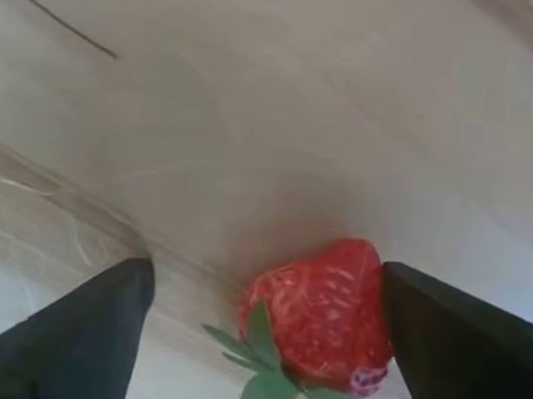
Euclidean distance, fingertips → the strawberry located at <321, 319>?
approximately 1.6 cm
